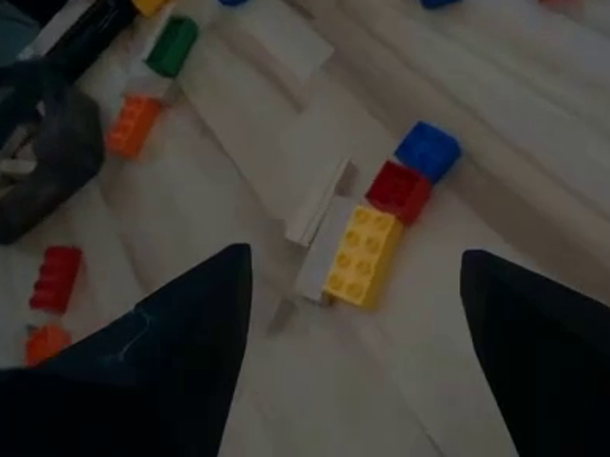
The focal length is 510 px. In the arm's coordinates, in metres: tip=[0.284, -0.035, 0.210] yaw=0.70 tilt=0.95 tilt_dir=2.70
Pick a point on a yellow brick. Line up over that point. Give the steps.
Yellow brick: at (360, 266)
Going straight down, the gripper lands at: (537, 372)
Offset right in the picture ≈ -0.095 m
Offset up in the picture ≈ 0.069 m
Picture right, in the arm's axes = (cos(yaw), sin(yaw)) = (cos(0.70), sin(0.70)) = (0.765, 0.644)
Picture up, in the arm's axes = (-sin(yaw), cos(yaw)) = (-0.644, 0.765)
Move = offset right · picture right + offset up · picture up = -0.095 · (0.765, 0.644) + 0.069 · (-0.644, 0.765) = (-0.117, -0.008) m
Goal = tip + move = (0.284, -0.035) + (-0.117, -0.008) = (0.167, -0.043) m
Distance to move = √((-0.117)² + (-0.008)²) = 0.117 m
Lined up already (within 0.02 m)? 0.117 ≥ 0.02, so no
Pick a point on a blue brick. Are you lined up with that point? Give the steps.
Blue brick: at (429, 151)
Going straight down, the gripper lands at: (537, 372)
Offset right in the picture ≈ -0.040 m
Offset up in the picture ≈ 0.142 m
Picture right, in the arm's axes = (cos(yaw), sin(yaw)) = (cos(0.70), sin(0.70)) = (0.765, 0.644)
Picture up, in the arm's axes = (-sin(yaw), cos(yaw)) = (-0.644, 0.765)
Move = offset right · picture right + offset up · picture up = -0.040 · (0.765, 0.644) + 0.142 · (-0.644, 0.765) = (-0.122, 0.083) m
Goal = tip + move = (0.284, -0.035) + (-0.122, 0.083) = (0.162, 0.048) m
Distance to move = √((-0.122)² + 0.083²) = 0.148 m
Lined up (within 0.02 m)? 0.148 ≥ 0.02, so no
